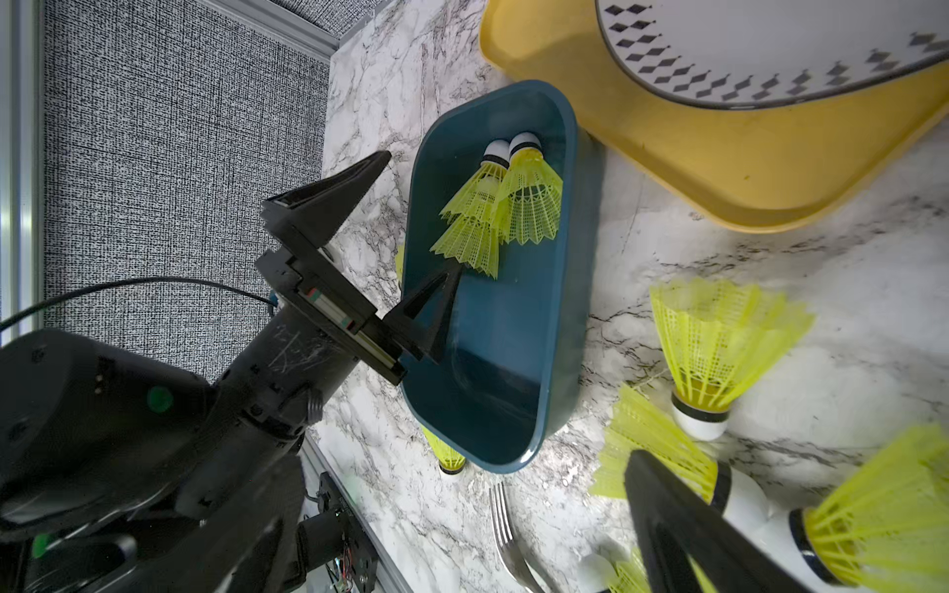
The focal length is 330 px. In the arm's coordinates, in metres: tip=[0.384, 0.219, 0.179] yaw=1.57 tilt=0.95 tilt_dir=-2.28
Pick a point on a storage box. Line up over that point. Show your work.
Storage box: pixel (514, 333)
Spot straight below the gripper: (643, 401)
Error right in the image ~ -0.114 m
Error up in the image ~ 0.033 m
Image right, in the arm's axes = (cos(yaw), sin(yaw)) = (cos(1.57), sin(1.57)) = (0.001, 1.000)
Image up, in the arm's axes = (-sin(yaw), cos(yaw)) = (-1.000, 0.001)
Move = error right * image right + error up * image up = -0.114 * (0.001, 1.000) + 0.033 * (-1.000, 0.001) = (-0.033, -0.114) m
New position = tip + move = (0.384, 0.219) + (-0.033, -0.114) = (0.351, 0.105) m
Distance to move = sqrt((-0.033)**2 + (-0.114)**2) = 0.119 m
Lined up before moving (within 0.02 m)? 0.119 >= 0.02, so no
